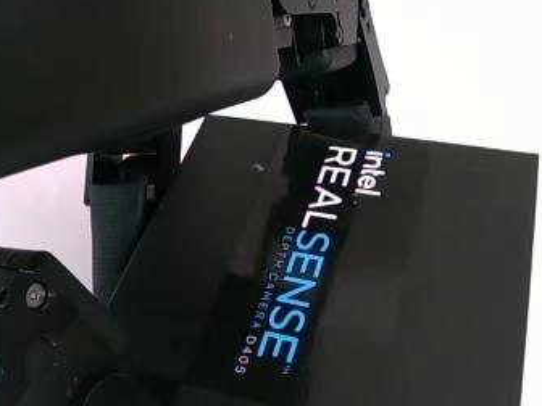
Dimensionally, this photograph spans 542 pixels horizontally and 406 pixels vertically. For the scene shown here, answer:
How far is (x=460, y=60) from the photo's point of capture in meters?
0.429

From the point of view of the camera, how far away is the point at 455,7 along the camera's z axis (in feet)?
1.516

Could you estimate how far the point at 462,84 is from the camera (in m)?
0.415

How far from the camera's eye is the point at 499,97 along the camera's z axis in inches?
16.25

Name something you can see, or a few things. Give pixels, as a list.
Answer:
- lid (350,323)
